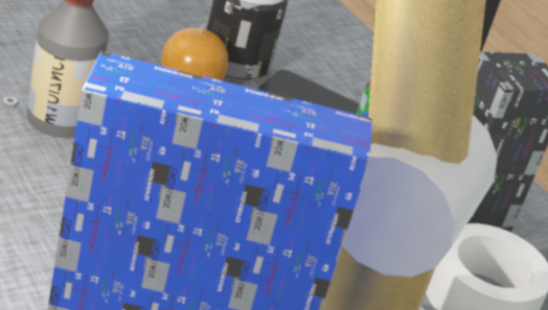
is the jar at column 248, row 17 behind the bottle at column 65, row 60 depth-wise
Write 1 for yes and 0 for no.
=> 1
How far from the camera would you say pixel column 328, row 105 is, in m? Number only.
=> 1.354
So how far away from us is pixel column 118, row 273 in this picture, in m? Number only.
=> 0.854
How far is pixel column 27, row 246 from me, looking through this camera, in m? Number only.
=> 1.054
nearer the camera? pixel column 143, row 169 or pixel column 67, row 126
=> pixel column 143, row 169
